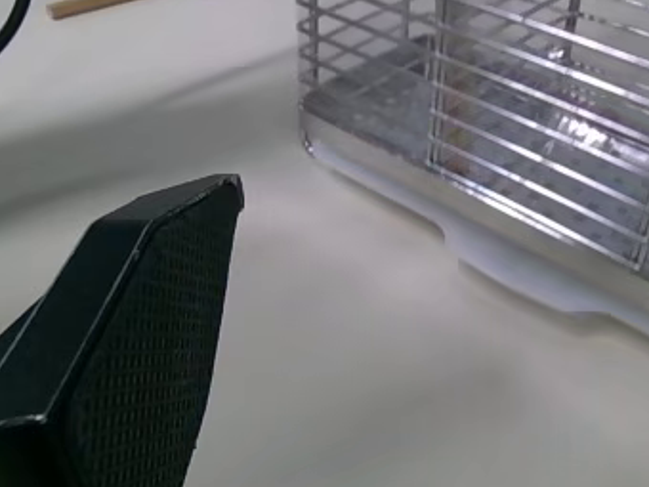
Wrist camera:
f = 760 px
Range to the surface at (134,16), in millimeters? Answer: About 409 mm from the camera.
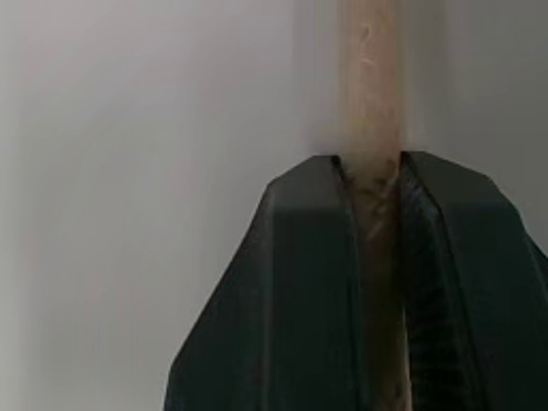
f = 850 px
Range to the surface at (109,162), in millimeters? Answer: About 107 mm from the camera.
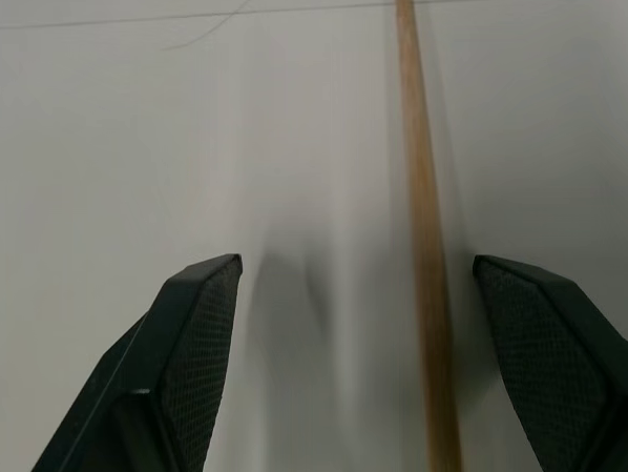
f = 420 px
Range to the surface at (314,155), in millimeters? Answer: About 120 mm from the camera.
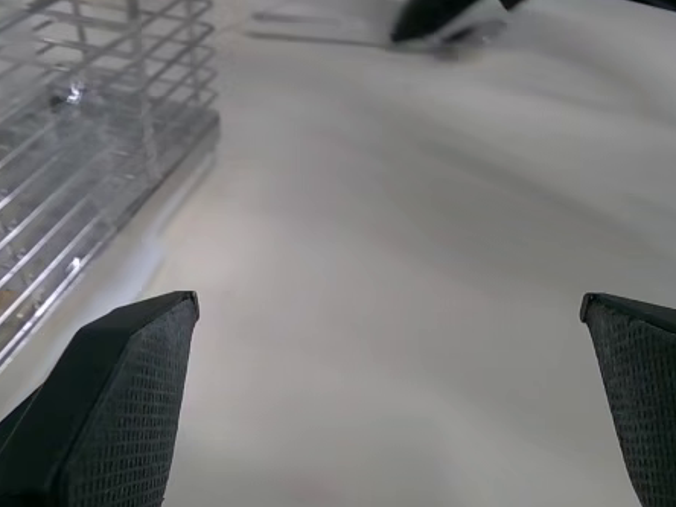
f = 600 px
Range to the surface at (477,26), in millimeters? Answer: About 476 mm from the camera.
